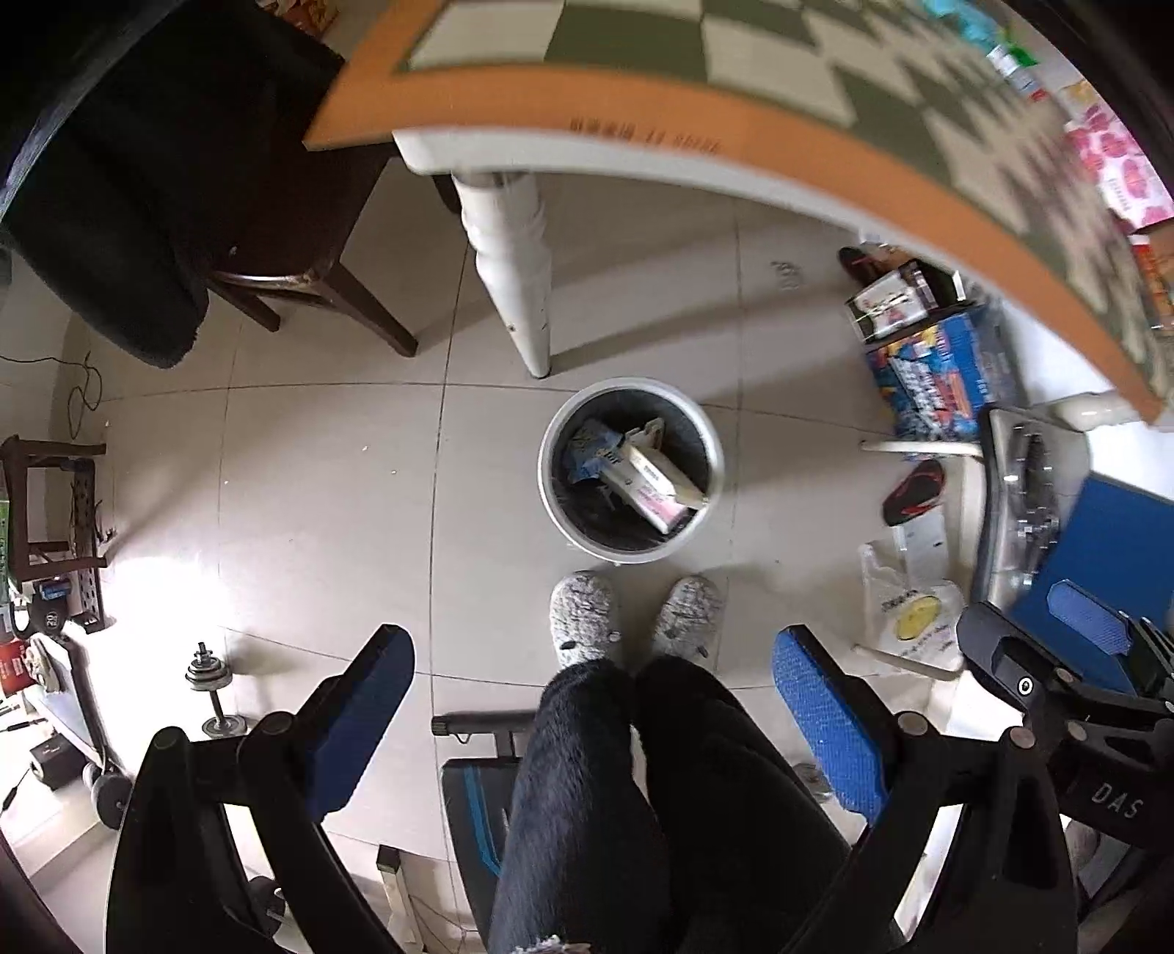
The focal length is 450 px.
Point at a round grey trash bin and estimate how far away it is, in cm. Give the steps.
Location: (562, 507)
Endpoints: (574, 546), (682, 393)
Size in the image = √((682 − 574)² + (546 − 393)²) = 187 px
Actual size ≈ 24.6 cm
Distance from the camera = focal length × actual size / size in the image = 450 × 24.6 / 187 = 59.2 cm
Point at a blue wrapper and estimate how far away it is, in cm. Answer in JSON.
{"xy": [591, 448], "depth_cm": 63.2}
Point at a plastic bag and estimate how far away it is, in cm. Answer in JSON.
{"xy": [910, 617], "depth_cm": 77.6}
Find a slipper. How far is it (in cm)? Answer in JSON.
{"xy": [914, 492], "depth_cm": 85.4}
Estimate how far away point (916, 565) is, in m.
0.86
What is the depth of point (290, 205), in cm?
39.8
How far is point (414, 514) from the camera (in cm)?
81.9
